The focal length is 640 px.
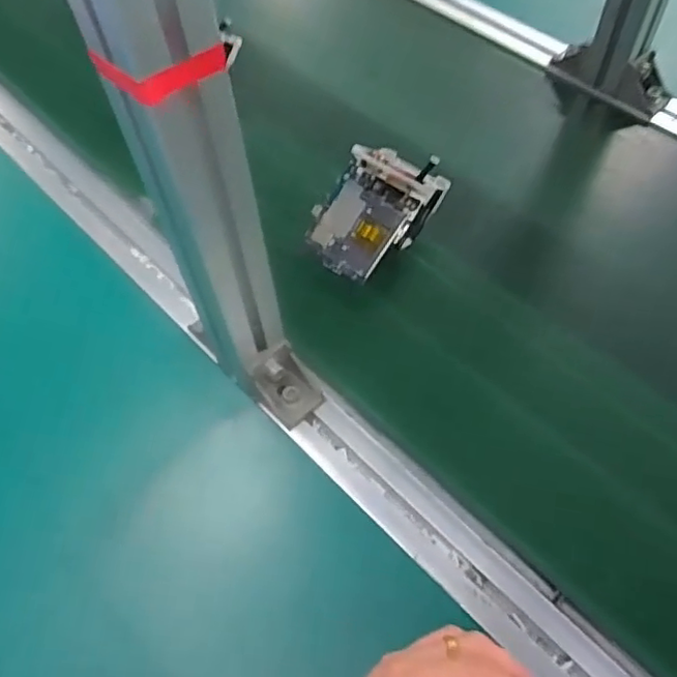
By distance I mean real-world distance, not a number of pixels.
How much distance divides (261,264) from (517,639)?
26.5 centimetres

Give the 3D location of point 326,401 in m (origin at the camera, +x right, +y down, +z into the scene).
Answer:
(-0.009, 0.045, 0.458)

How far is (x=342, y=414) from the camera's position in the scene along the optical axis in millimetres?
451

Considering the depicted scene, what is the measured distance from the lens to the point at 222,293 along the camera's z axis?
36.4 centimetres

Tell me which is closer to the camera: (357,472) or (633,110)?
(357,472)

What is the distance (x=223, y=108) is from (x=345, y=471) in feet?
0.837

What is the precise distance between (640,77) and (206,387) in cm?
48.8

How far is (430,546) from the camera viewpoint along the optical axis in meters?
0.406

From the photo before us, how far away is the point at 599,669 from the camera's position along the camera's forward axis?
358mm

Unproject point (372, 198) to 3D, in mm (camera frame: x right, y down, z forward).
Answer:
(27, -112, 507)

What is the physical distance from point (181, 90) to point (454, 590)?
30.9 cm

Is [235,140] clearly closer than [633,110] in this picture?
Yes

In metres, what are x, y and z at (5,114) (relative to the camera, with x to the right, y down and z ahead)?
(-0.341, -0.229, 0.651)

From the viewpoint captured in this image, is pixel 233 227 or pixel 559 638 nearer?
pixel 233 227

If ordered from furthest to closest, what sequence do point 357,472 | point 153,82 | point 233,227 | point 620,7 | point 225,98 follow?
point 620,7 > point 357,472 > point 233,227 > point 225,98 > point 153,82

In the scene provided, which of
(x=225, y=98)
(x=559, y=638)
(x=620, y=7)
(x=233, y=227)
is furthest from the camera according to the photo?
(x=620, y=7)

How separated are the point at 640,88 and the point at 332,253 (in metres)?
0.341

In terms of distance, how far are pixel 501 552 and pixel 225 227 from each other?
25.8cm

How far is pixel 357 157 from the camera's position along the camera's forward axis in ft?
1.724

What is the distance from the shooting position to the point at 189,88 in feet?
0.845

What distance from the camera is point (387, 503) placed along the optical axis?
42.4 centimetres

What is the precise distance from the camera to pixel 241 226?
0.335 meters

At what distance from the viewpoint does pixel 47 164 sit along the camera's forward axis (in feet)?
2.000
